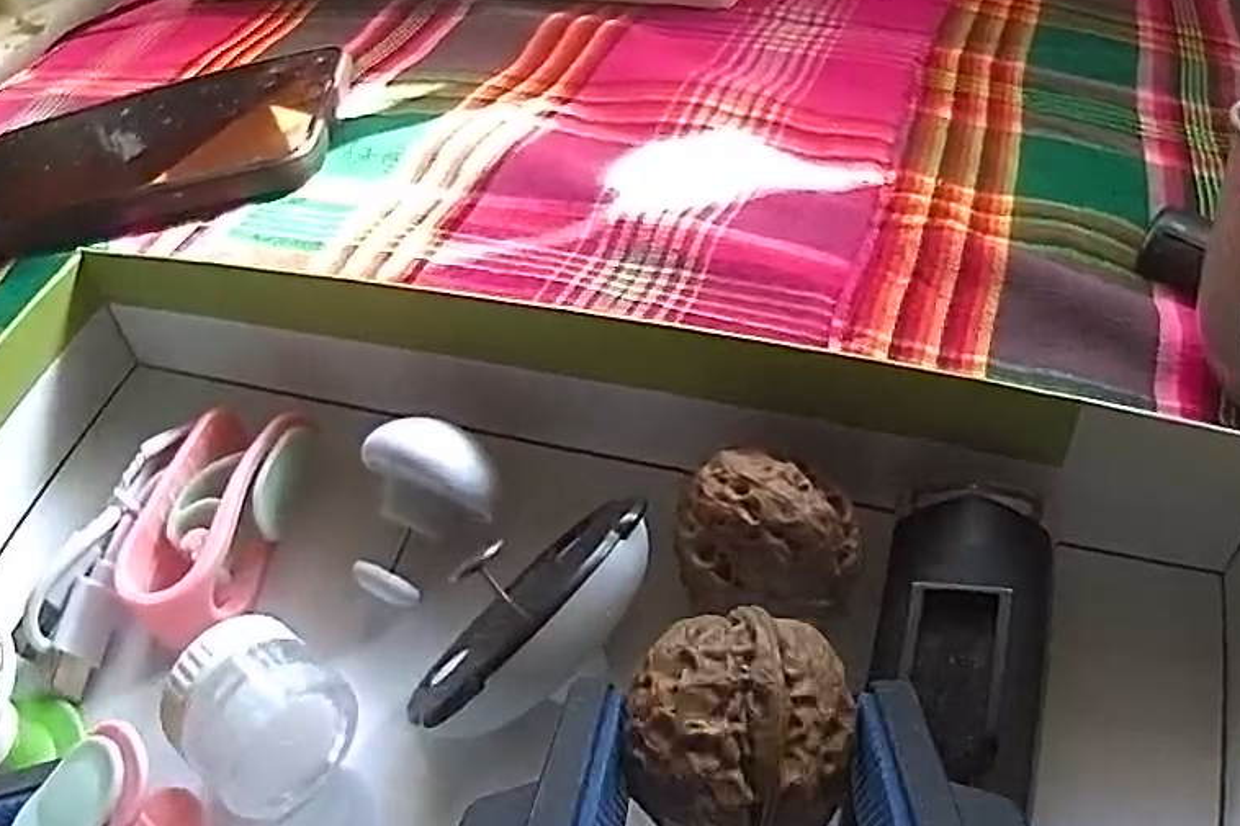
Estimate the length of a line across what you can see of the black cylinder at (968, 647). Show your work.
Real size: about 2.5 cm
Edges: (876, 637), (1046, 657)
Size in the image = sqrt((1046 - 876)^2 + (657 - 637)^2) = 171 px
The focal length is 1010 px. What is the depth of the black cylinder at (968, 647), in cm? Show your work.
Depth = focal length * real size / size in the image = 1010 * 2.5 / 171 = 14.8 cm
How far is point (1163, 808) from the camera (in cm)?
13.7
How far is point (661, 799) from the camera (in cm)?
10.8
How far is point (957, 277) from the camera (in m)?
0.220
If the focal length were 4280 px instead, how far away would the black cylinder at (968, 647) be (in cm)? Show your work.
Depth = focal length * real size / size in the image = 4280 * 2.5 / 171 = 62.6 cm
